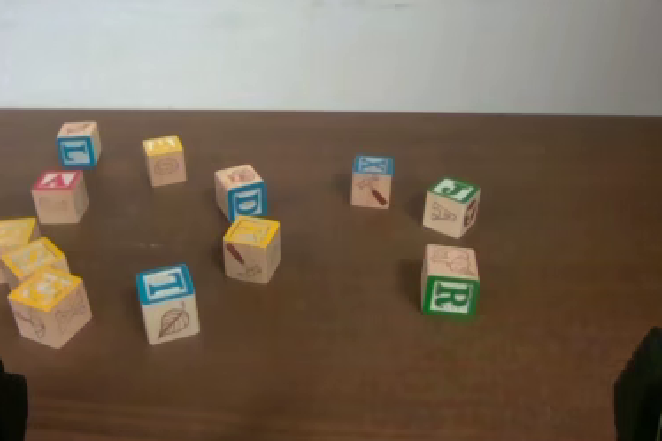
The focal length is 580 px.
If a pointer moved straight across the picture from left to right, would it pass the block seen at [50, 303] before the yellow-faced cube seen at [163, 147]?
yes
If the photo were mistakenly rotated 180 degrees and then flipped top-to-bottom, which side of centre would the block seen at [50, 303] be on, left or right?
right
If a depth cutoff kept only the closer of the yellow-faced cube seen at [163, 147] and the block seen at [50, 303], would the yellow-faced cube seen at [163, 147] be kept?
no
